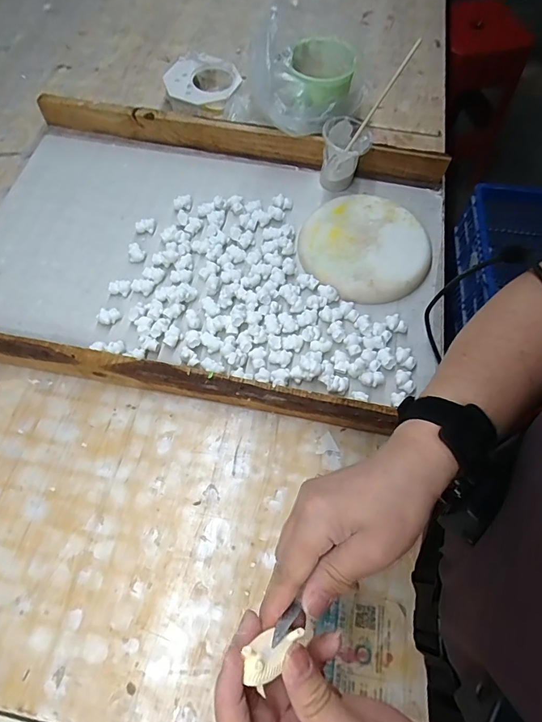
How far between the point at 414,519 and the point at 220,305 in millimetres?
331

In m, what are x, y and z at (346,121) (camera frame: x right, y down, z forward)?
(0.097, -0.310, 0.539)

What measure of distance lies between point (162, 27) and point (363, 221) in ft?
1.80

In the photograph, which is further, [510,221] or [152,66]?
[510,221]

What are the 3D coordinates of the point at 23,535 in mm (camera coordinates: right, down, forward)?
(-237, 166, 400)

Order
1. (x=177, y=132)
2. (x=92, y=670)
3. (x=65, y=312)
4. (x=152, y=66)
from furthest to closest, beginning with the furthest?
(x=152, y=66)
(x=177, y=132)
(x=65, y=312)
(x=92, y=670)

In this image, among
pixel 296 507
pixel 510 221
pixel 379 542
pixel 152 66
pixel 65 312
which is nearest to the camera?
pixel 379 542

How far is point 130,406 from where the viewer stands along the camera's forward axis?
17.98 inches

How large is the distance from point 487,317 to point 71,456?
410 mm

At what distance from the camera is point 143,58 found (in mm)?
689

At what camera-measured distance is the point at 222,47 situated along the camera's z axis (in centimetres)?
71.6

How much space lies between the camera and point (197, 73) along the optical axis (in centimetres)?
61.7

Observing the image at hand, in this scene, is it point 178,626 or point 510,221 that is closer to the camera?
point 178,626

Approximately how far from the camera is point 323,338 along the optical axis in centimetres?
47.0

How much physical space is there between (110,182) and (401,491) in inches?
22.17

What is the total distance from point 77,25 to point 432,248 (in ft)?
2.42

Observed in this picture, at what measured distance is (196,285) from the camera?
1.712 feet

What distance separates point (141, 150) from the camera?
24.02 inches

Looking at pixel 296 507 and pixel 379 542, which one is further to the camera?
pixel 296 507

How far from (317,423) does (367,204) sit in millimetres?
304

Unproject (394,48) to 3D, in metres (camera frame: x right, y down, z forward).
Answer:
(0.202, -0.513, 0.684)

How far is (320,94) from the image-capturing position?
558mm

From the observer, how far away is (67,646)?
365mm
